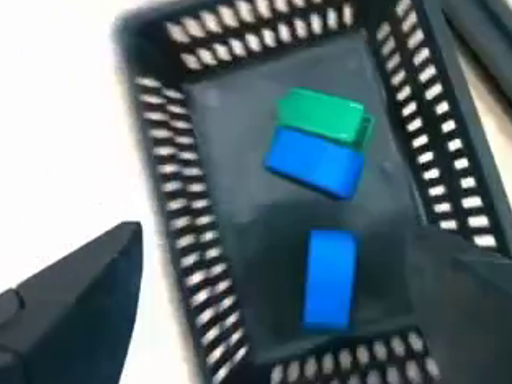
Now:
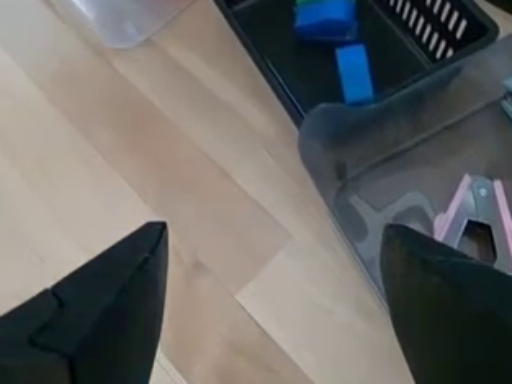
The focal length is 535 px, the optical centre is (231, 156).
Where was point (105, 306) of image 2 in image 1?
on the gripper
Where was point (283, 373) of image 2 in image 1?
out of view
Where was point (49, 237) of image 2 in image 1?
out of view
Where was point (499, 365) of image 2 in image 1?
on the gripper
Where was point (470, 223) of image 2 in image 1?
out of view
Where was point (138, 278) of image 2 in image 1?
on the gripper
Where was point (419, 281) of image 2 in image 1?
on the gripper
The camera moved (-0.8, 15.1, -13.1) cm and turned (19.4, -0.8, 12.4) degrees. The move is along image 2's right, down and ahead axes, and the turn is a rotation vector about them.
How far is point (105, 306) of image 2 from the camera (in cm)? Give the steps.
Same point in image 1: it moves with the camera, so can't triangulate
Depth by eye ≈ 6.9 cm
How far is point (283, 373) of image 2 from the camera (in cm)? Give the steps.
Same point in image 1: out of view, so can't triangulate
Depth by eye ≈ 26.8 cm
